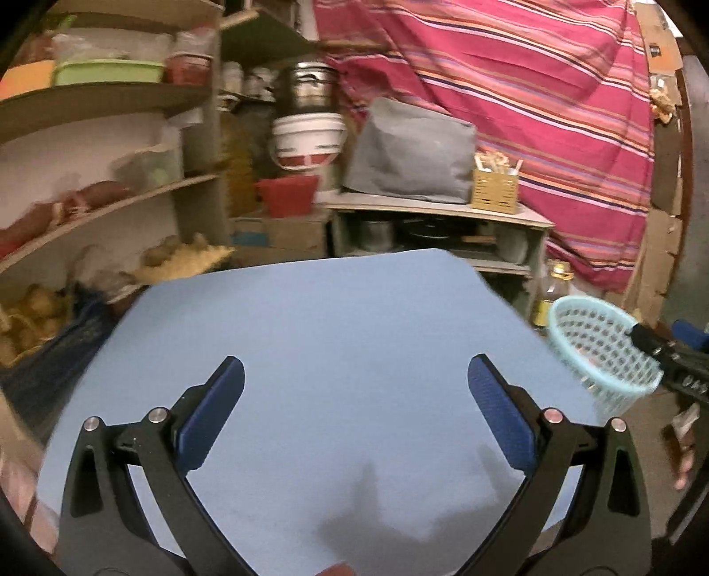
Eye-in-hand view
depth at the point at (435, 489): 174 millimeters
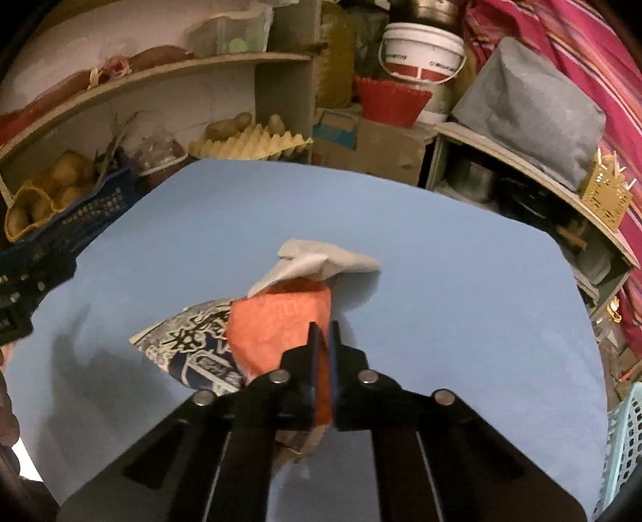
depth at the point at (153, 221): 281 millimeters
